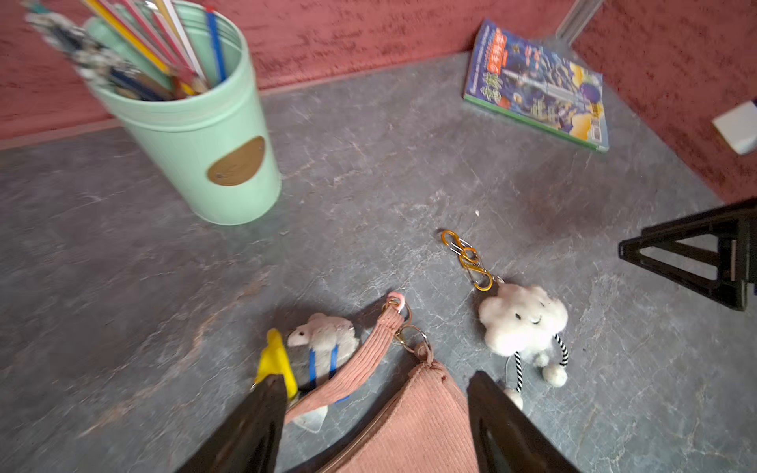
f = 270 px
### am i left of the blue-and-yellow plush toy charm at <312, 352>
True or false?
false

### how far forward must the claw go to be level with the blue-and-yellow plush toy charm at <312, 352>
about 9.0cm

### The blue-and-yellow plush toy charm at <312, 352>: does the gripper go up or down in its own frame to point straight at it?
down

